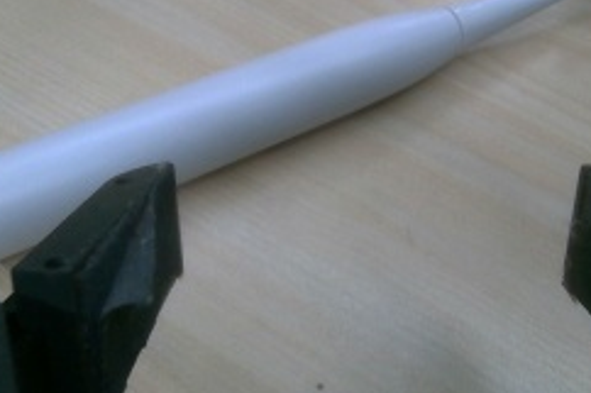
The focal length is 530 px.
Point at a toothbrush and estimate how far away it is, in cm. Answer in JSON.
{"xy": [3, 198], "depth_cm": 12.8}
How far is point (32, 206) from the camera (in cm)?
13.1
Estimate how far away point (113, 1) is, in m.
0.189
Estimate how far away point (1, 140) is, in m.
0.157
